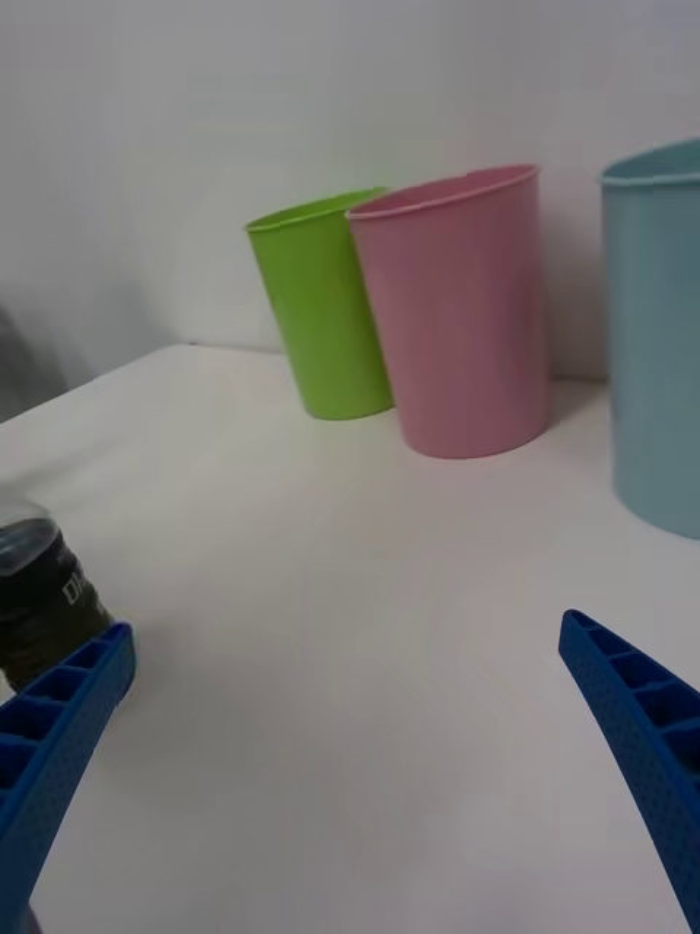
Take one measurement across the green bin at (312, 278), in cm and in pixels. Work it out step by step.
True size ≈ 26.6 cm
Edge pixels: (313, 203), (369, 413)
Size in pixels = sqrt((369 - 313)^2 + (413 - 203)^2) = 217 px
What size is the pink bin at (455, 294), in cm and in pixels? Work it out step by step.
True size ≈ 26.5 cm
Edge pixels: (440, 181), (505, 449)
Size in pixels = sqrt((505 - 440)^2 + (449 - 181)^2) = 276 px
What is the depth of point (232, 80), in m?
0.72
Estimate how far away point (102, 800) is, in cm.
30.9
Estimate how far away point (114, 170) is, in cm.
101.4
